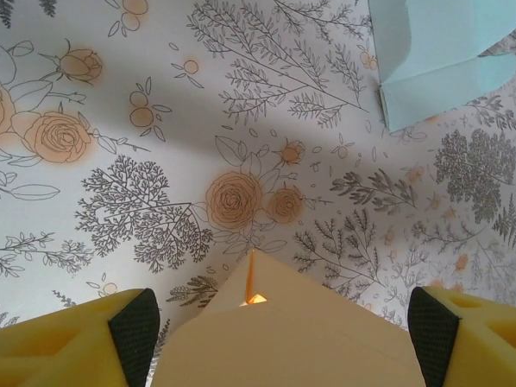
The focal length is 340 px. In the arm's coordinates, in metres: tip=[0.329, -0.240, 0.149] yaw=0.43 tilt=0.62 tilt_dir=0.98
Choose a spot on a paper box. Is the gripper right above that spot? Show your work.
Paper box: at (435, 20)
Where the gripper would land: (167, 212)
Offset right in the image: about 0.243 m
Offset up in the image: about 0.146 m
Image right, in the arm's axes = (cos(yaw), sin(yaw)) = (cos(0.43), sin(0.43)) = (0.909, 0.417)
Image up, in the arm's axes = (-sin(yaw), cos(yaw)) = (-0.417, 0.909)
Move = offset right * image right + offset up * image up = 0.243 * (0.909, 0.417) + 0.146 * (-0.417, 0.909) = (0.160, 0.234) m
Goal = tip + move = (0.329, -0.240) + (0.160, 0.234) = (0.489, -0.006) m
Distance to move = sqrt(0.160^2 + 0.234^2) = 0.283 m
Lined up (within 0.02 m)? 0.283 >= 0.02, so no
